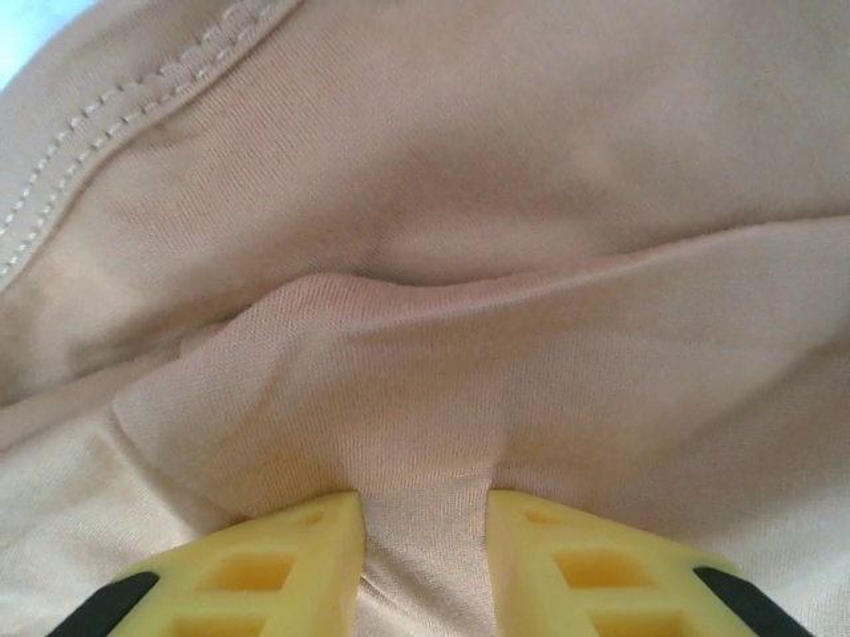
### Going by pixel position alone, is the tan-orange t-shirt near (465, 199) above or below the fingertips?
above

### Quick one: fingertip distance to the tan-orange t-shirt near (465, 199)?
0.056 m

